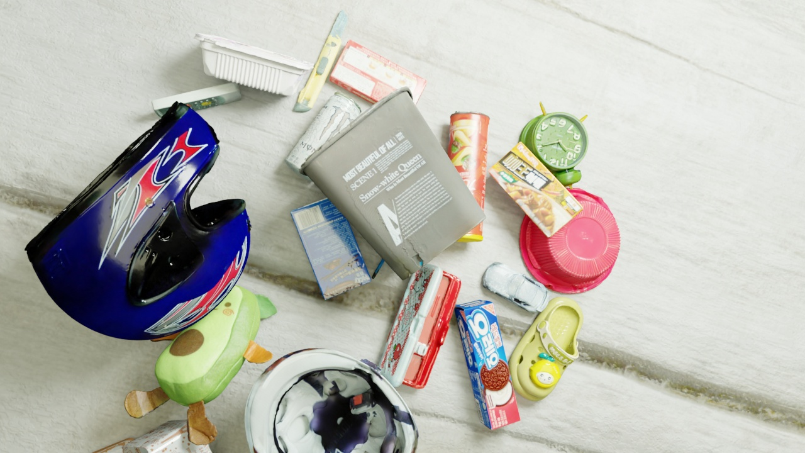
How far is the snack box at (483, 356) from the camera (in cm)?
97.4
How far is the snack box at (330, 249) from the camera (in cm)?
95.9
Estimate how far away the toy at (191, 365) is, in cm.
86.1
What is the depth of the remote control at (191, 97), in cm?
92.6
